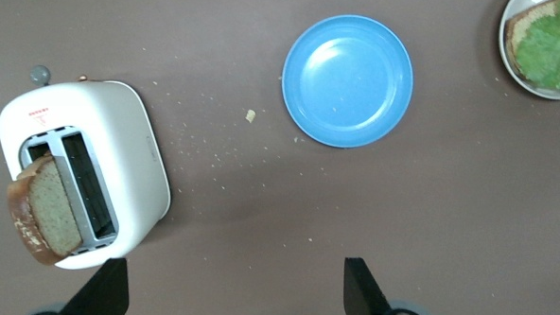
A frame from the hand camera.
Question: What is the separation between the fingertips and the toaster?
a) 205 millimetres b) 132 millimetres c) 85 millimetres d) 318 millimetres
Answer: d) 318 millimetres

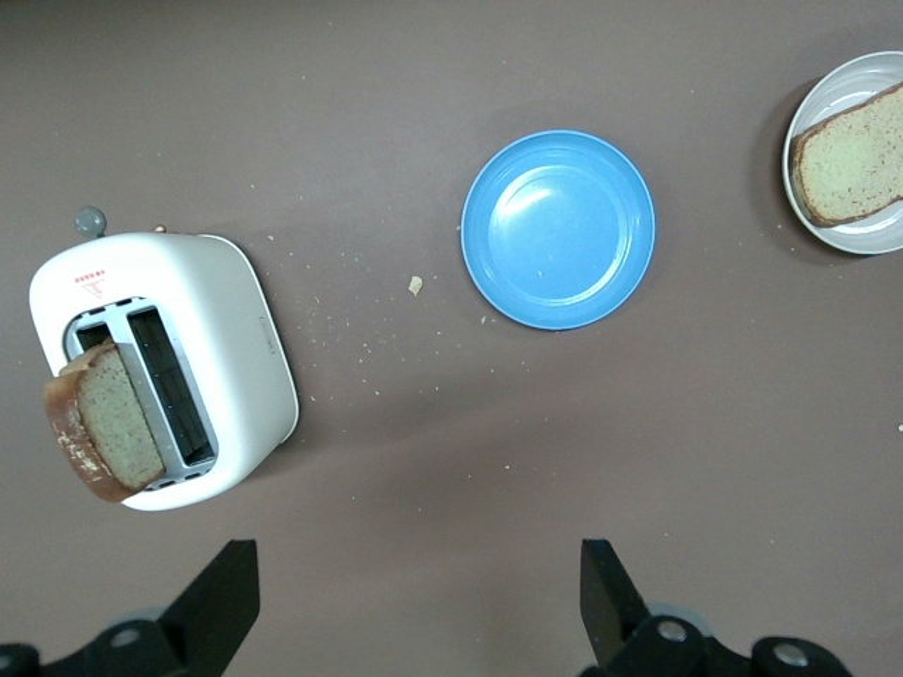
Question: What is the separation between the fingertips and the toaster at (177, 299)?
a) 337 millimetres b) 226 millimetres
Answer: a) 337 millimetres

